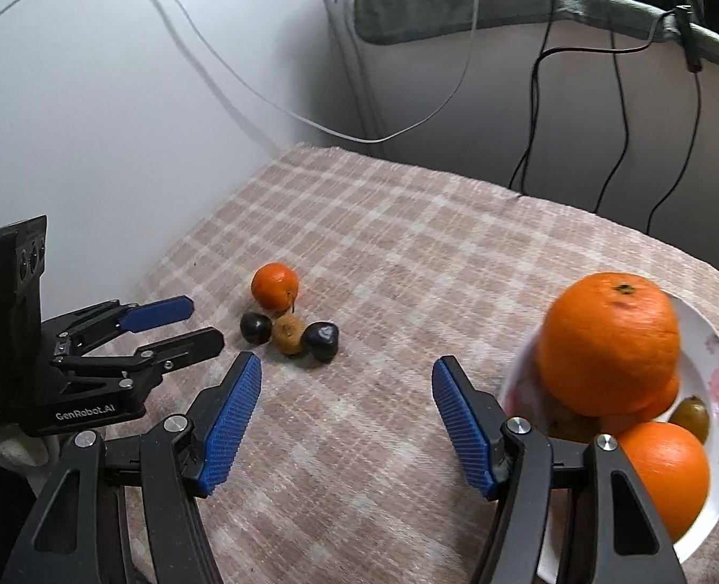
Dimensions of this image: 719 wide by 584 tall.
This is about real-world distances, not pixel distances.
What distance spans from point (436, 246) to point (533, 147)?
0.242 metres

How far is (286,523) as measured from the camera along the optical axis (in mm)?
152

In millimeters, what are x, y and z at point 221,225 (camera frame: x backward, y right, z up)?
(-362, -165, 79)

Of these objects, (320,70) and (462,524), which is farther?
(320,70)

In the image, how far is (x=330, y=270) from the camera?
0.273m

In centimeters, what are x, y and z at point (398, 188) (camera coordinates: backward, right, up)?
(-31.9, 4.0, 10.4)

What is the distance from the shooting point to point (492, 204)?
275mm

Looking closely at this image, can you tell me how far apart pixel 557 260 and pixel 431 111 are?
0.315 metres

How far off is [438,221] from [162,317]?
0.782ft

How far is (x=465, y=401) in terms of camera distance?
0.298ft

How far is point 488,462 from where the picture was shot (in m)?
0.068

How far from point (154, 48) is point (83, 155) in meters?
0.145

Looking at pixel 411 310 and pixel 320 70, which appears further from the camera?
pixel 320 70

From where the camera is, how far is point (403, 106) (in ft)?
1.473

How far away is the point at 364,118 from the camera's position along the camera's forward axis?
52.3 cm

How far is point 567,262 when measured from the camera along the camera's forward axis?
0.217 meters

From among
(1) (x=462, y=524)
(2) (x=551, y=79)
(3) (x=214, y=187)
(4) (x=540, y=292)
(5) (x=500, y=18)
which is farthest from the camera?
(3) (x=214, y=187)

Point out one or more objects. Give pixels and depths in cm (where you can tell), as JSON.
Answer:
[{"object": "big orange", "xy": [610, 339], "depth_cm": 9.9}, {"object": "small brown fruit", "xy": [691, 414]}]
